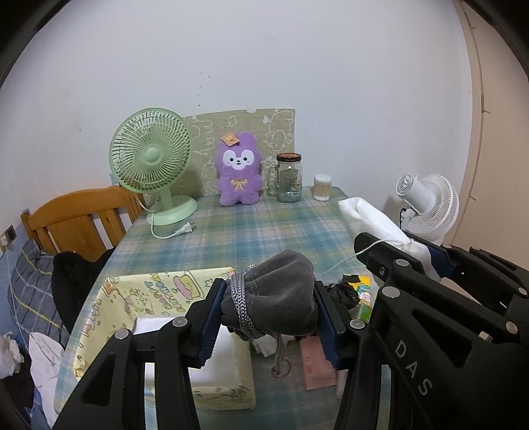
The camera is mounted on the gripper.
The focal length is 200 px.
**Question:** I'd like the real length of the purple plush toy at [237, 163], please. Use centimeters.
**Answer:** Maybe 18 cm.

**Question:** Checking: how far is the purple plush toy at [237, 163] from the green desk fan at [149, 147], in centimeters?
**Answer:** The distance is about 26 cm.

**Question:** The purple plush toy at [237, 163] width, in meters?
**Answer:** Close to 0.13 m.

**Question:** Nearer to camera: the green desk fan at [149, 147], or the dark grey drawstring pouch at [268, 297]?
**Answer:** The dark grey drawstring pouch is nearer.

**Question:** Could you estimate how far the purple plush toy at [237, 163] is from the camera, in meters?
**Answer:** About 0.56 m.

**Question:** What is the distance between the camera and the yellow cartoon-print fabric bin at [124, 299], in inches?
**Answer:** Maybe 9 in.

